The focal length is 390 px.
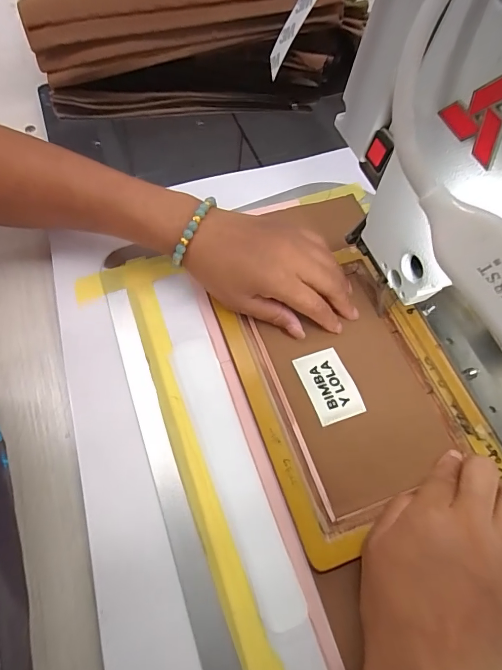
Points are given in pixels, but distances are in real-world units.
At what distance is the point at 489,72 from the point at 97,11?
437 mm

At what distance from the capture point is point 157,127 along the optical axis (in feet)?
1.82

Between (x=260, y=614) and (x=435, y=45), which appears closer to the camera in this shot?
(x=435, y=45)

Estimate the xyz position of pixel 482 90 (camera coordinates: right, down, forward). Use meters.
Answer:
(0.095, -0.103, 0.167)

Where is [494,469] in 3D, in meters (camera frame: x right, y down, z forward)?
(0.148, 0.082, 0.261)

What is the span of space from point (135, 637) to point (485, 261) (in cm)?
29.8

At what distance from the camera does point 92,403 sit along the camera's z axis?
1.020 ft

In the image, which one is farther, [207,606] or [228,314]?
[228,314]

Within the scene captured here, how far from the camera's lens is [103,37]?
405 mm

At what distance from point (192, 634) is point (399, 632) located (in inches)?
5.00

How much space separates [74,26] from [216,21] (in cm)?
16.2

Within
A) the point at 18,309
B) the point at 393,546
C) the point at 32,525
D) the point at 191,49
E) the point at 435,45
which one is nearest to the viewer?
the point at 435,45

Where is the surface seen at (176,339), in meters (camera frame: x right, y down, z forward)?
(-0.066, 0.002, 0.327)

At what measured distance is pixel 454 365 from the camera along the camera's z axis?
337mm

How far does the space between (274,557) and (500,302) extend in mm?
213

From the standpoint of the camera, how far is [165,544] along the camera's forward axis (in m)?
0.28

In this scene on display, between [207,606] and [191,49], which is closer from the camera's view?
[207,606]

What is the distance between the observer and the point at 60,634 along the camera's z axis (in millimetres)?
257

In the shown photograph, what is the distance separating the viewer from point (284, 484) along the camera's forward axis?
0.29 meters

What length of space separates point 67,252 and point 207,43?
314 mm

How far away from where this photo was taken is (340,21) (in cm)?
46.4

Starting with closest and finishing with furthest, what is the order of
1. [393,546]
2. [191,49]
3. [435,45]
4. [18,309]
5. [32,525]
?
1. [435,45]
2. [393,546]
3. [32,525]
4. [18,309]
5. [191,49]

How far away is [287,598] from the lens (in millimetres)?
265
